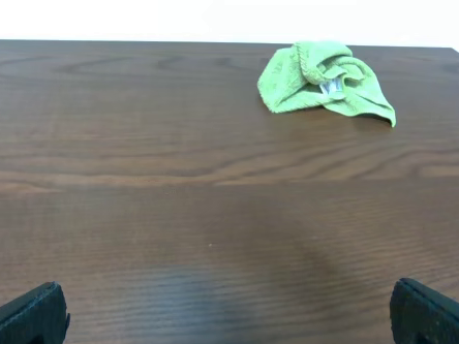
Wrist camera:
**Measure how far the green cloth at pixel <314, 76> sits above or below the gripper's centerline in the wrist view. Use cm.**
Just 2.3 cm up.

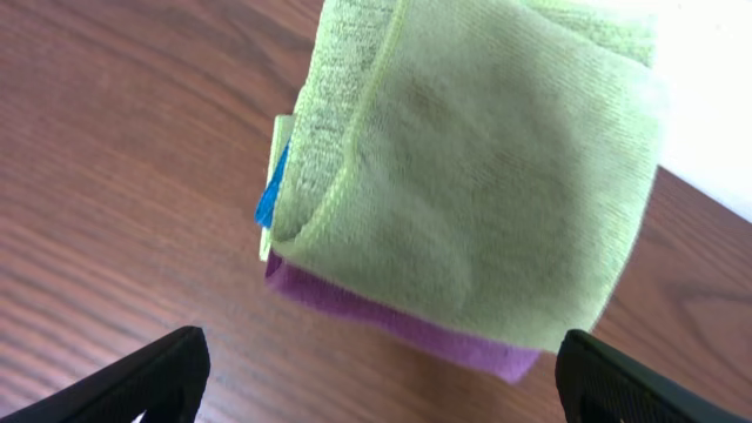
**Measure how far the green cloth at pixel <474, 159> sits above or below the gripper's centerline in the wrist view. Use cm.**
Just 2.4 cm up.

